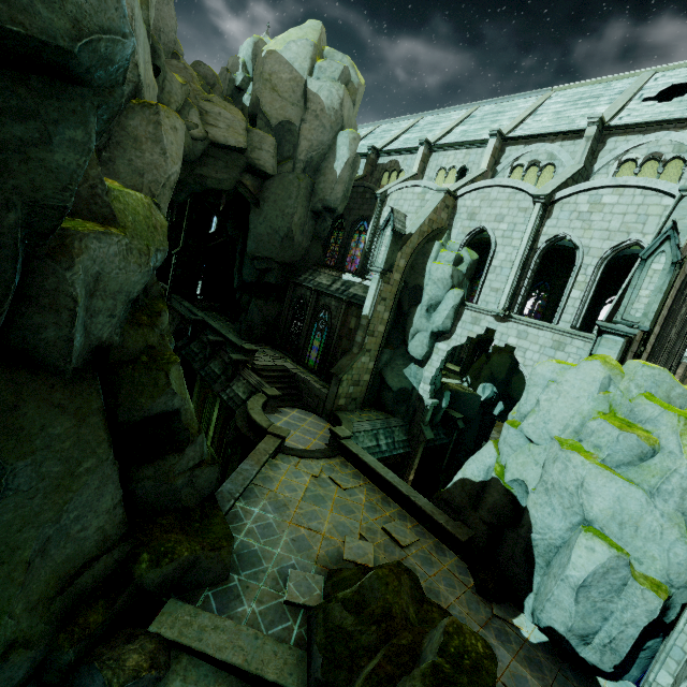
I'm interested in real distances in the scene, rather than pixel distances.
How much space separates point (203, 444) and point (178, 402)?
5.15 feet

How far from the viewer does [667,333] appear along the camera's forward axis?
17.3 meters

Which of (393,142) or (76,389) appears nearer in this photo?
(76,389)

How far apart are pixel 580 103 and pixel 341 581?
30.4 m

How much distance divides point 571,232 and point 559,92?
51.5ft

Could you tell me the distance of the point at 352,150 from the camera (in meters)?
24.3

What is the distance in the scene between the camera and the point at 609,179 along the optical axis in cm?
1617

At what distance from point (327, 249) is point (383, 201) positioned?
23.1 feet

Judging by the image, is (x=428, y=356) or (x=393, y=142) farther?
(x=393, y=142)

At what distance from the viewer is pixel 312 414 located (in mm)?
21516

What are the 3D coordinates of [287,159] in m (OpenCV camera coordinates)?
(-4.09, -13.35, 24.91)

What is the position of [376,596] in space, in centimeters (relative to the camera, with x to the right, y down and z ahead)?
(73, 564, 766)

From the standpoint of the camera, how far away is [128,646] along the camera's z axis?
7.04m

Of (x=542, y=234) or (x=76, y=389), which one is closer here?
(x=76, y=389)

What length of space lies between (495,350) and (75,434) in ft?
109

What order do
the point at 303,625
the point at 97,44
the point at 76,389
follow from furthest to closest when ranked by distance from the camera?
the point at 303,625 > the point at 76,389 > the point at 97,44

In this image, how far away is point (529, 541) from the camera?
1098 centimetres

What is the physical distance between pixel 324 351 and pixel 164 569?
1699cm

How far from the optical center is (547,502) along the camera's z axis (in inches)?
417

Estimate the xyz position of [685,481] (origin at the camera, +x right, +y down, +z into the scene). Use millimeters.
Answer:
(8670, 3498, 8711)

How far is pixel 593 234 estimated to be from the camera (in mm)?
16562

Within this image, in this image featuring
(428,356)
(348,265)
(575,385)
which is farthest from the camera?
(348,265)

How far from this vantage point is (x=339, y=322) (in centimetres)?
2283
